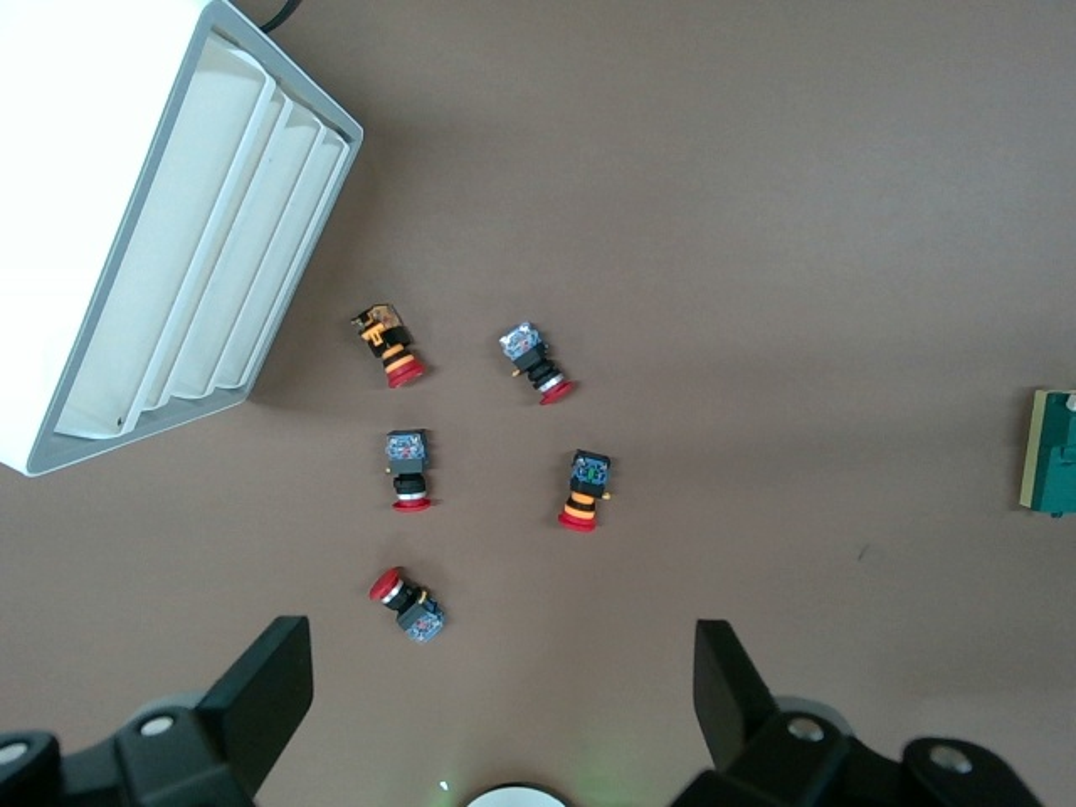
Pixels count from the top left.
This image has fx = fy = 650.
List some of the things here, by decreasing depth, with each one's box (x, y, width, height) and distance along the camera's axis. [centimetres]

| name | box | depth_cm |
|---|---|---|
| small toy robot figure | [368, 568, 78, 76] | 65.8 |
| small toy robot figure | [558, 451, 52, 82] | 63.1 |
| small toy robot figure | [385, 429, 47, 84] | 62.9 |
| small toy robot figure | [499, 321, 74, 84] | 61.1 |
| small toy robot figure | [351, 304, 74, 84] | 60.1 |

